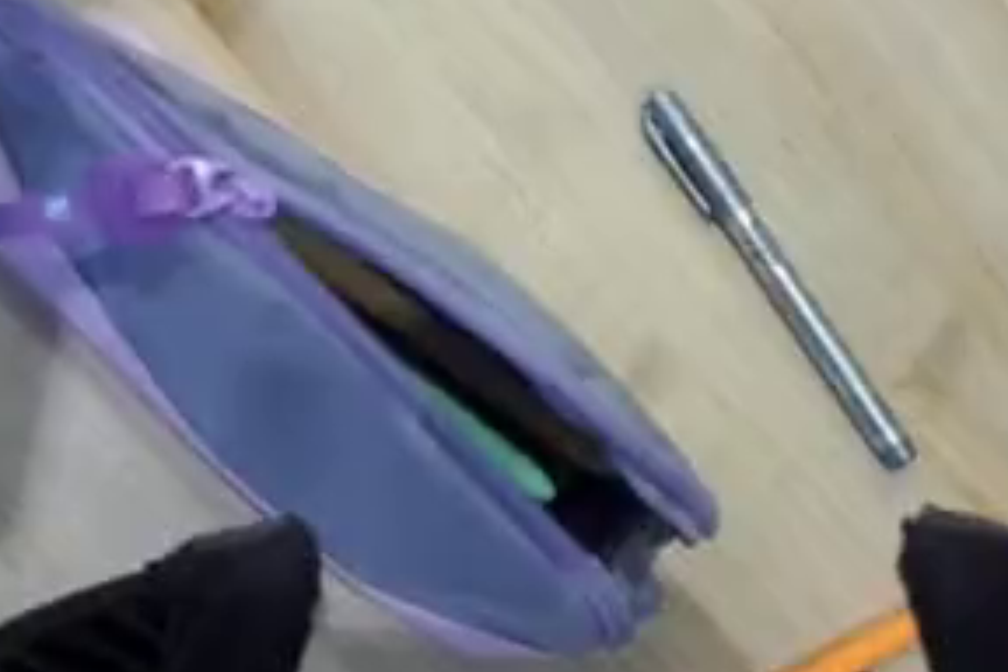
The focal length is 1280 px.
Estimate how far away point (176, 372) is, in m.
0.311
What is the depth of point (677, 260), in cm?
40.5
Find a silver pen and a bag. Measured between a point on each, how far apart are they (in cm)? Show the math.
Silver pen: at (680, 145), depth ≈ 40.2 cm
Bag: at (330, 344), depth ≈ 28.4 cm
Gap in the image plane ≈ 11.3 cm
Depth gap = 40.2 − 28.4 = 11.8 cm
Distance = √(gap in the image plane² + depth gap²) = √(11.3² + 11.8²) = 16.3 cm
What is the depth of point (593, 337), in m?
0.394
